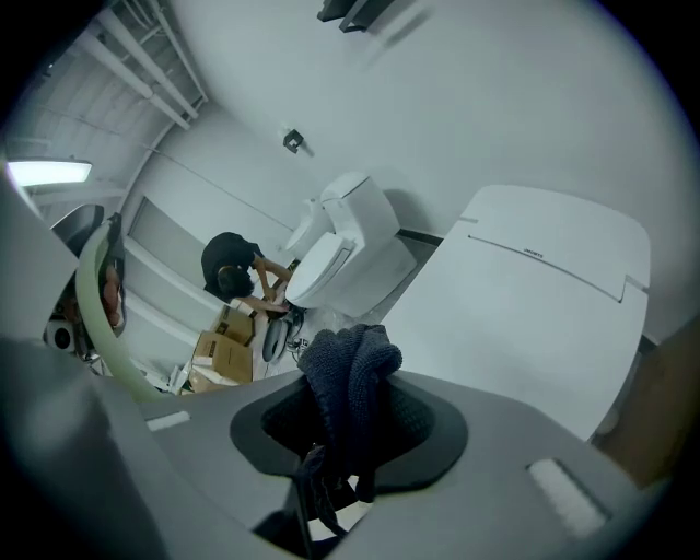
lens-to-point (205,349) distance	1.27 meters
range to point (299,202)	2.16 meters
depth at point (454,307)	0.25 meters
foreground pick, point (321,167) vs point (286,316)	point (321,167)
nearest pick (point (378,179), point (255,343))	point (378,179)
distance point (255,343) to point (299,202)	2.01 meters
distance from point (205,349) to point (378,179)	2.08 meters
